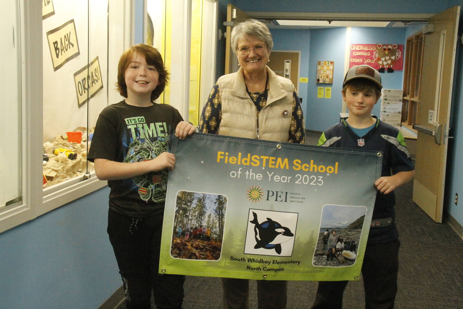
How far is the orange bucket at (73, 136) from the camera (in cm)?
247.1
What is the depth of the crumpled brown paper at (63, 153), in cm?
216.4
